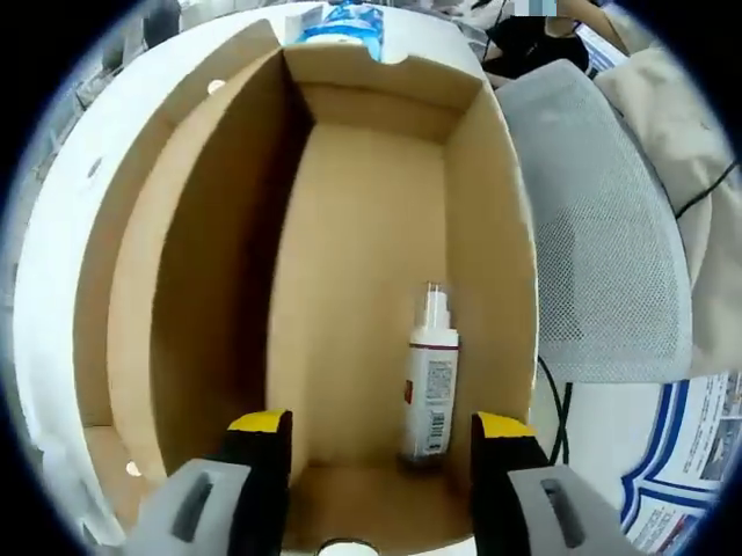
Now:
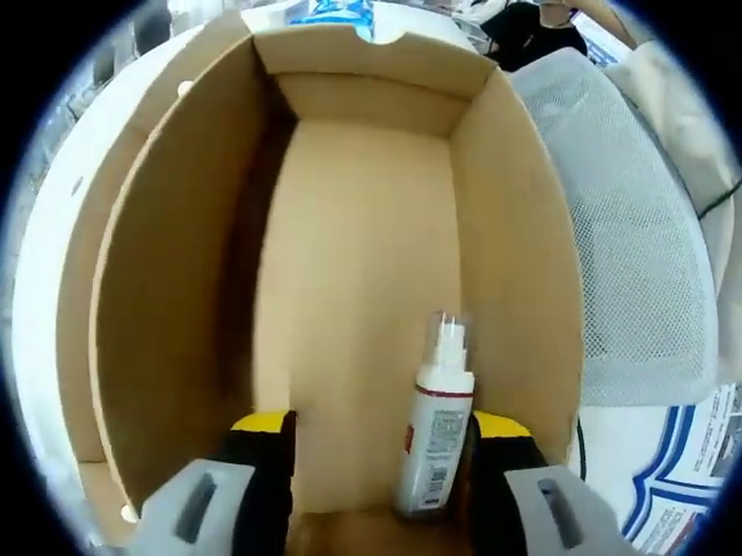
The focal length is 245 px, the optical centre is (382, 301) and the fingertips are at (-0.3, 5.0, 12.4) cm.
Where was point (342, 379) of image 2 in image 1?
[349, 346]
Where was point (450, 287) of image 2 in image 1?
[437, 265]
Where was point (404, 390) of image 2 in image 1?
[400, 352]
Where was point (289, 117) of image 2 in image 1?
[307, 119]
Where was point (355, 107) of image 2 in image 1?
[365, 114]
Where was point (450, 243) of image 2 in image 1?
[439, 231]
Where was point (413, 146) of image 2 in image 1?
[413, 150]
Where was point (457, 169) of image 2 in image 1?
[448, 171]
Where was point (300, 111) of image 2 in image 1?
[317, 115]
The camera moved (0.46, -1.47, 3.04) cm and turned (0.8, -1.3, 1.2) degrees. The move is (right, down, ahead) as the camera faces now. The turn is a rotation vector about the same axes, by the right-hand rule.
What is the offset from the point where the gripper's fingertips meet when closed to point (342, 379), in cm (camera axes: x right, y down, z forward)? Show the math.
Same point in image 1: (349, 346)
Lens distortion: too large to triangulate
Depth ~ 12.8 cm
Right of the camera ~ -2.2 cm
Down from the camera ~ 4.2 cm
Offset = (right, down, depth) - fingertips = (-2.2, 4.2, 12.8) - (-0.3, 5.0, 12.4) = (-1.9, -0.8, 0.4) cm
Between the fingers? yes
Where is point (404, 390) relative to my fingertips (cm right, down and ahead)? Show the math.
Same point in image 1: (400, 352)
Lens distortion: too large to triangulate
Depth ~ 13.3 cm
Right of the camera ~ 1.2 cm
Down from the camera ~ 5.1 cm
Offset = (right, down, depth) - fingertips = (1.2, 5.1, 13.3) - (-0.3, 5.0, 12.4) = (1.5, 0.1, 0.9) cm
Between the fingers? maybe
